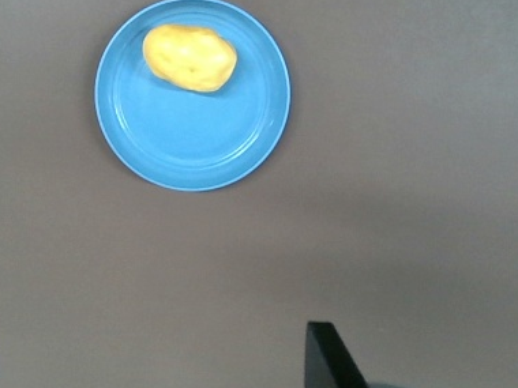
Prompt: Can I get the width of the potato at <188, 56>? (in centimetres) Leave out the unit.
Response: 6.0

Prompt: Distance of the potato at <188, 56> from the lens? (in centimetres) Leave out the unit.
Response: 49.6

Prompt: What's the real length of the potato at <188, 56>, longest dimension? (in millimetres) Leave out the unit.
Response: 88

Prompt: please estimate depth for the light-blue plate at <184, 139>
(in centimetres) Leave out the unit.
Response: 55.6

